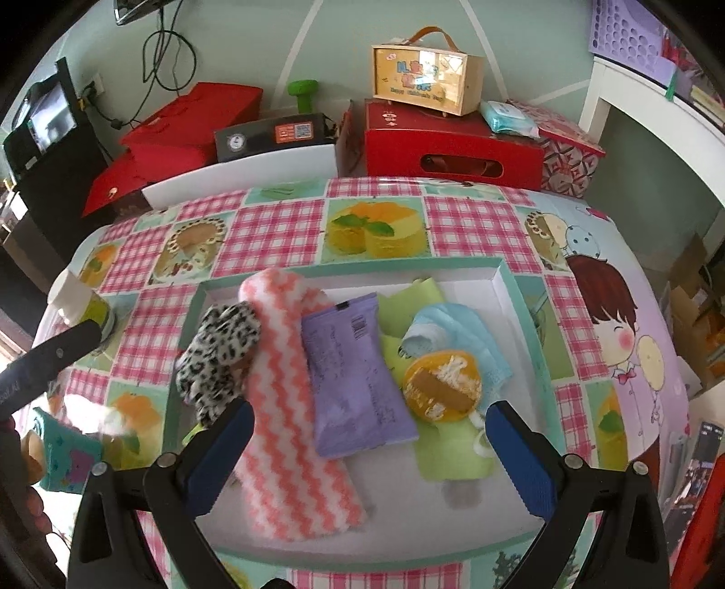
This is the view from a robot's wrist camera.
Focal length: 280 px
depth of the surface at (589, 426) -> Approx. 17.1 cm.
depth of the surface at (368, 410) -> Approx. 15.7 cm.
depth of the surface at (581, 416) -> Approx. 17.7 cm.
depth of the surface at (186, 221) -> Approx. 33.1 cm.
